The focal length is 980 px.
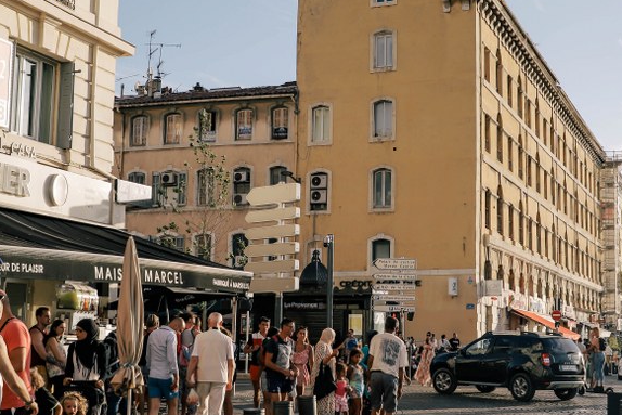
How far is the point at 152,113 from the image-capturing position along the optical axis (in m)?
46.8

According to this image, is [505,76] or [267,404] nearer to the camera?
[267,404]

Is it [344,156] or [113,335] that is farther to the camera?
[344,156]

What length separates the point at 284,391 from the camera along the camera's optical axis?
52.0 feet

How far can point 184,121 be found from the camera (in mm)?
46151

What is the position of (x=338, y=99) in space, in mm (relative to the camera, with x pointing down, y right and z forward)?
(-4797, 1233, 43620)

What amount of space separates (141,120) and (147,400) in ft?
110

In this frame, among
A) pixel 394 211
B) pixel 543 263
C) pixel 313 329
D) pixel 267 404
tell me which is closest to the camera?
pixel 267 404

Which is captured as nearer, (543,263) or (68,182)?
(68,182)

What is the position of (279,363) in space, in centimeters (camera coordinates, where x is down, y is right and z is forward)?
(244, -49, 1548)

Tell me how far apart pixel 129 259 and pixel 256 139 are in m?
36.6

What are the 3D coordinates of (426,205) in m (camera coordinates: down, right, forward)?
(-0.09, 4.90, 41.55)

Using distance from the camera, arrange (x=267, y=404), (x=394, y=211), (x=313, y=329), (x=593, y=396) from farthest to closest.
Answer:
(x=394, y=211)
(x=313, y=329)
(x=593, y=396)
(x=267, y=404)

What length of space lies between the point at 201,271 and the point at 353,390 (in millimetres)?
3305

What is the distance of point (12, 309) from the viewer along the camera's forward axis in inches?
680

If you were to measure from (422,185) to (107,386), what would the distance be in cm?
3015

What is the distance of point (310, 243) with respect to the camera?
142 ft

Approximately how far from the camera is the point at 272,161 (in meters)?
44.3

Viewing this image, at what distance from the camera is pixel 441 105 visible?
4182cm

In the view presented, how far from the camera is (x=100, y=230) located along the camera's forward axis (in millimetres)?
17121

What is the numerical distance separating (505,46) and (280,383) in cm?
3474

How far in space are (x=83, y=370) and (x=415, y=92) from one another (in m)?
31.9

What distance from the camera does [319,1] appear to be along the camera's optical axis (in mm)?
44612
